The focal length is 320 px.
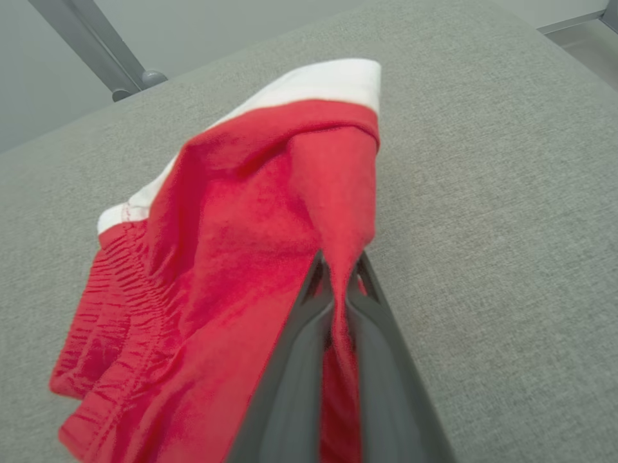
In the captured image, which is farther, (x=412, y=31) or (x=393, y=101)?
(x=412, y=31)

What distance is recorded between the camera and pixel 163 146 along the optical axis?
0.24m

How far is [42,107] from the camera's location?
0.51 meters

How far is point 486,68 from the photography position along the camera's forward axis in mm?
218

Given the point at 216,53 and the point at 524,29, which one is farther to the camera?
the point at 216,53

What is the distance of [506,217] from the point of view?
0.16m

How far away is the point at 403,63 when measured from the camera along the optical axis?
0.24 m

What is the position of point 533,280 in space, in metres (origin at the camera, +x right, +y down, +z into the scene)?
(0.110, 0.024, 0.147)

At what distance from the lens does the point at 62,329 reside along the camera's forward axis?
182mm

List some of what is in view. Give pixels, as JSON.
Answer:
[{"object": "garment", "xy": [224, 256]}]

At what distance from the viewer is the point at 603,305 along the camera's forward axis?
136 millimetres

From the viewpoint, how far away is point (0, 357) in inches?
7.20

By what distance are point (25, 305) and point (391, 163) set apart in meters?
0.24

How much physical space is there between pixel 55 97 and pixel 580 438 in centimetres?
69.6

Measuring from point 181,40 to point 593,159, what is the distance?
0.53 meters

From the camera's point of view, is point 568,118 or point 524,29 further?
point 524,29

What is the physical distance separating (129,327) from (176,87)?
21.6cm

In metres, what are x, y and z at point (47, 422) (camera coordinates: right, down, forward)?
(-0.132, 0.097, 0.161)
